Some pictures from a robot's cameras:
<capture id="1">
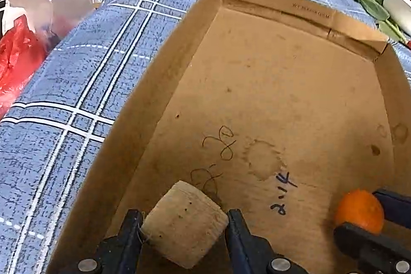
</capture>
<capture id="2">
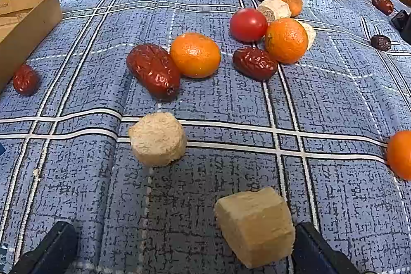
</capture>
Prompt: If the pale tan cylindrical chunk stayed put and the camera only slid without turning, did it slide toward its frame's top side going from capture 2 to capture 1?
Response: yes

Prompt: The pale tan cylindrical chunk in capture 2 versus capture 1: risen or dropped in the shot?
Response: risen

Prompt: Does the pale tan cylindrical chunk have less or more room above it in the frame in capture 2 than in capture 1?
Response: less

